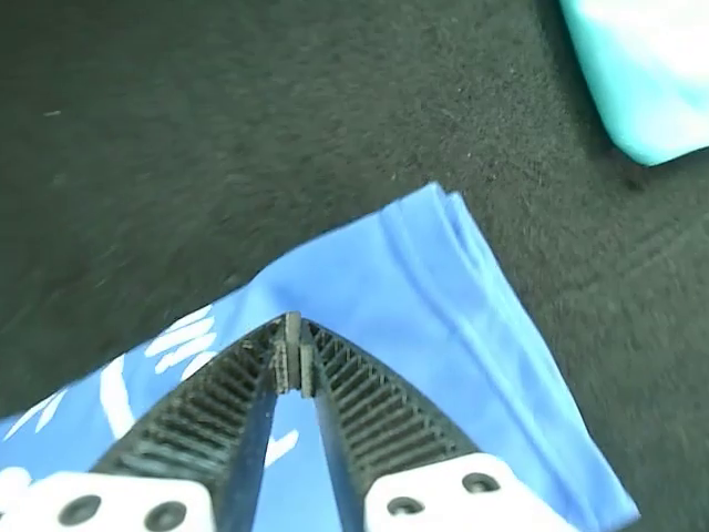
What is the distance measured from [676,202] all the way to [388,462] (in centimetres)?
17.8

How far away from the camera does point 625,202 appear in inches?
7.93

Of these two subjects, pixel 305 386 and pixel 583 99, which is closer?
pixel 305 386

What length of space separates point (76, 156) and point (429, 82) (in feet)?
0.50

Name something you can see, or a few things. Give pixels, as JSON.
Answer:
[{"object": "blue shirt", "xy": [443, 321]}, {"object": "teal shirt", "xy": [643, 67]}]

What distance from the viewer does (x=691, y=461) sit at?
0.18m

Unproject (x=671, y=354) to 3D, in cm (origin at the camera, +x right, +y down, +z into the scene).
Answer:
(12.2, 3.6, 19.3)

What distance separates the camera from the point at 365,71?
211 millimetres

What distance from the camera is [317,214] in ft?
0.67

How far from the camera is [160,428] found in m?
0.09

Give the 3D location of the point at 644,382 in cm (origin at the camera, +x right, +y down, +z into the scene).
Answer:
(11.1, 4.7, 19.2)

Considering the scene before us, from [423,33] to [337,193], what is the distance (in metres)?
0.08

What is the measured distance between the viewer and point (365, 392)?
0.10 m

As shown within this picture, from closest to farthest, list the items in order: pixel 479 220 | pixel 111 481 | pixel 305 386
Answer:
pixel 111 481, pixel 305 386, pixel 479 220

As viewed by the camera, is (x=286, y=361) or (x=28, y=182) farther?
(x=28, y=182)

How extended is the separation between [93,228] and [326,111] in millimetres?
109

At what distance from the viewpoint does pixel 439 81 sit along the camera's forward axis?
0.21m

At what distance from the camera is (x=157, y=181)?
0.21 m
